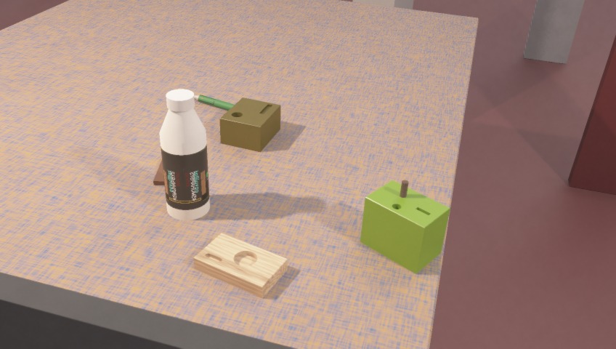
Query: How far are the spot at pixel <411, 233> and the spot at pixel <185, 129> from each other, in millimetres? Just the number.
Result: 268
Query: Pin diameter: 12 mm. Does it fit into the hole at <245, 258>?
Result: yes
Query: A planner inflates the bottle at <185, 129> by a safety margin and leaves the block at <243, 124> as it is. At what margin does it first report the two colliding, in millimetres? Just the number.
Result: 133
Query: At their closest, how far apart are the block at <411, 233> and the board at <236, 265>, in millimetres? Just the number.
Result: 98
